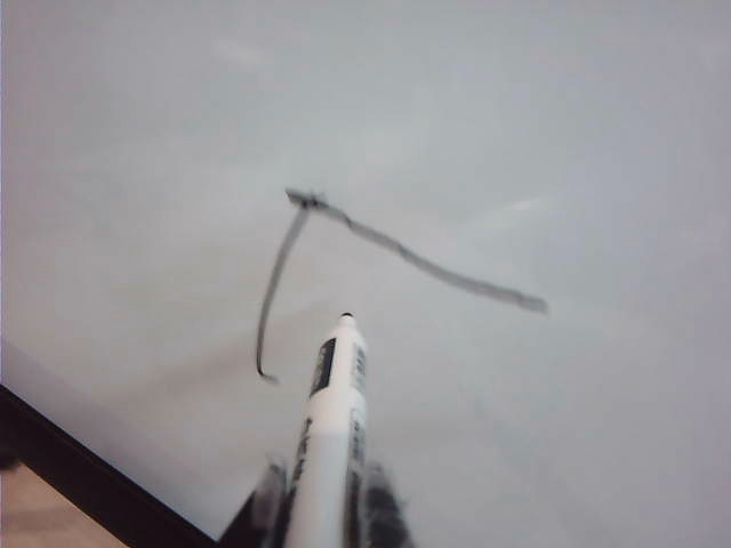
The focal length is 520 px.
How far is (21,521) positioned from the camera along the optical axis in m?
0.391

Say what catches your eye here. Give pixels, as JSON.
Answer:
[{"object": "pen", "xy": [328, 435]}]

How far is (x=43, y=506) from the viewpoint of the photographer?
40.6 cm

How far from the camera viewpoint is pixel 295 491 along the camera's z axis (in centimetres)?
9.0
